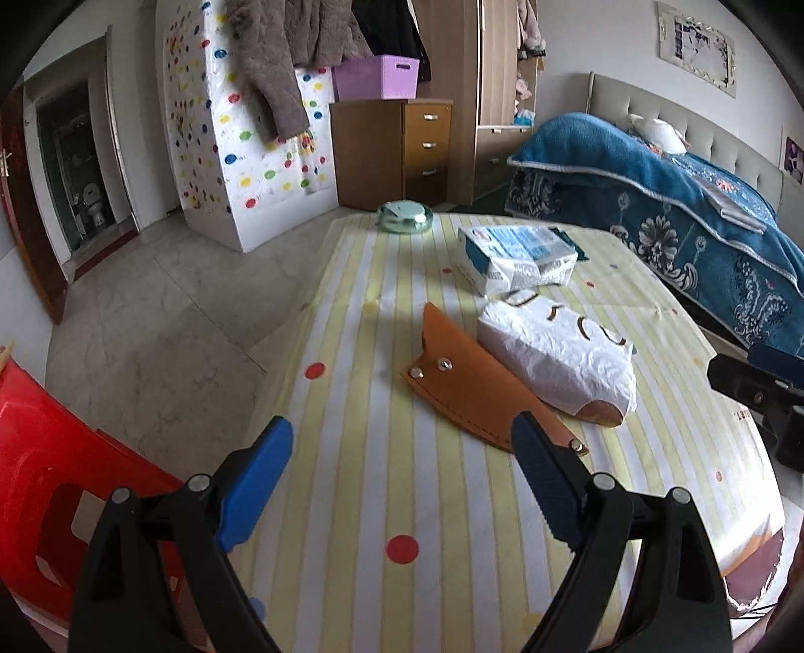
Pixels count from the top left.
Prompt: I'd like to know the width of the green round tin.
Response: About 6.9 centimetres.

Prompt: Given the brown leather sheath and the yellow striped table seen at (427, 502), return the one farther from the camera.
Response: The brown leather sheath.

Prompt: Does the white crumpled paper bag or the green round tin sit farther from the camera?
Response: The green round tin.

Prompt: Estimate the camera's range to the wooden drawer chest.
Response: About 115.0 centimetres.

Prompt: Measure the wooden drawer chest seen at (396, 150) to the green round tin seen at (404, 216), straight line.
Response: About 104.7 centimetres.

